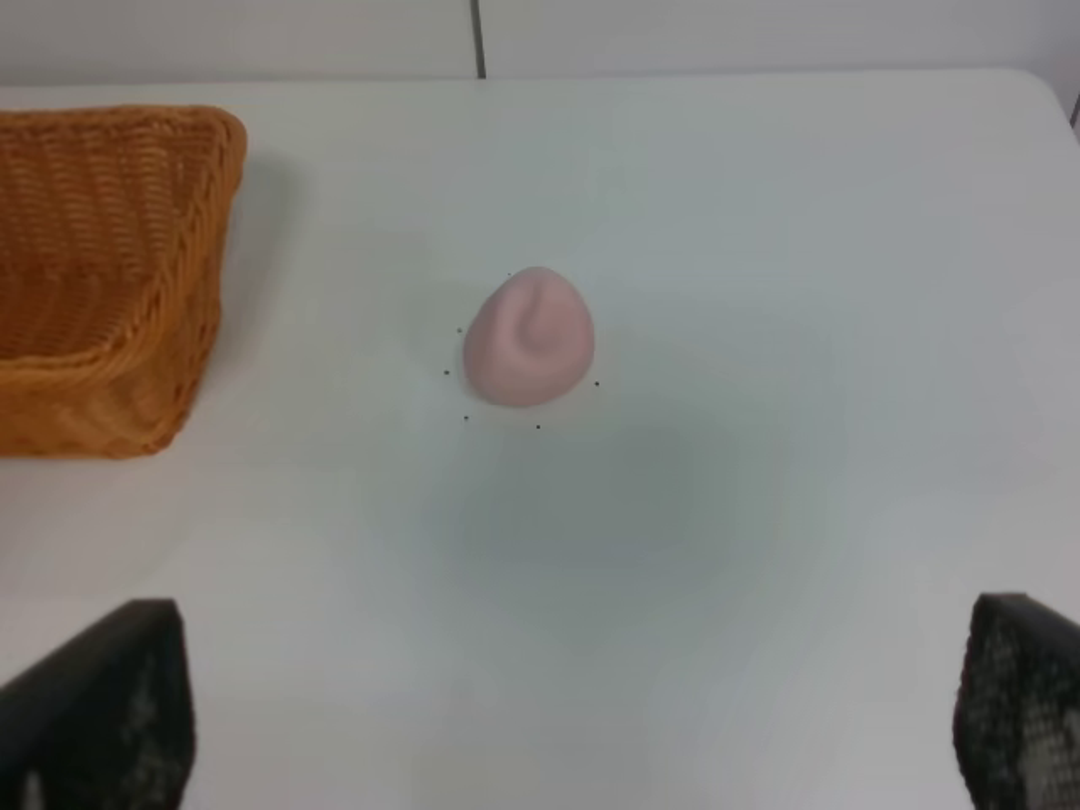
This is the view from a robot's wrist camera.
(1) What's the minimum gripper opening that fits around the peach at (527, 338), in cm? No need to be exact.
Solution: approx. 7cm
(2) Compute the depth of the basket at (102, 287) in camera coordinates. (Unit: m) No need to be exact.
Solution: approx. 0.56m
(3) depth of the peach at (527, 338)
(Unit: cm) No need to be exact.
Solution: approx. 48cm
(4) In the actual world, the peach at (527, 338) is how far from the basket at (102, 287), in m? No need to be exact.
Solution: approx. 0.25m
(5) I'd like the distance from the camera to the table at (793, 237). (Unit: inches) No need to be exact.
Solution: approx. 23in
